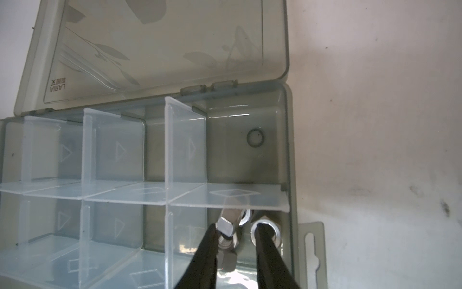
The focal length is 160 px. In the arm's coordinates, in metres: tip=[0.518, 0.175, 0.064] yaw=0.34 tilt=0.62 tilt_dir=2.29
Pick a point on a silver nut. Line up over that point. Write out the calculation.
Silver nut: at (227, 257)
Where the gripper would land: (240, 224)
Gap right in the image ≈ -0.012 m
Gap up in the image ≈ -0.026 m
Image right, in the arm's axes = (cos(yaw), sin(yaw)) = (cos(0.34), sin(0.34)) = (0.943, 0.333)
Image up, in the arm's axes = (-sin(yaw), cos(yaw)) = (-0.333, 0.943)
Move = gap right · image right + gap up · image up = -0.012 · (0.943, 0.333) + (-0.026) · (-0.333, 0.943) = (-0.003, -0.029) m
Goal = tip + move = (0.518, 0.175) + (-0.003, -0.029) = (0.515, 0.146) m
Length of the move = √((-0.003)² + (-0.029)²) = 0.029 m
Lined up before moving (within 0.02 m)? 0.029 ≥ 0.02, so no
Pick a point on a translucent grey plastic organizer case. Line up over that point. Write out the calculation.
Translucent grey plastic organizer case: at (93, 122)
Where the gripper would land: (240, 224)
Gap right in the image ≈ -0.110 m
Gap up in the image ≈ 0.067 m
Image right, in the arm's axes = (cos(yaw), sin(yaw)) = (cos(0.34), sin(0.34)) = (0.943, 0.333)
Image up, in the arm's axes = (-sin(yaw), cos(yaw)) = (-0.333, 0.943)
Move = gap right · image right + gap up · image up = -0.110 · (0.943, 0.333) + 0.067 · (-0.333, 0.943) = (-0.126, 0.027) m
Goal = tip + move = (0.518, 0.175) + (-0.126, 0.027) = (0.392, 0.202) m
Length of the move = √((-0.126)² + 0.027²) = 0.129 m
Lined up before moving (within 0.02 m)? 0.129 ≥ 0.02, so no
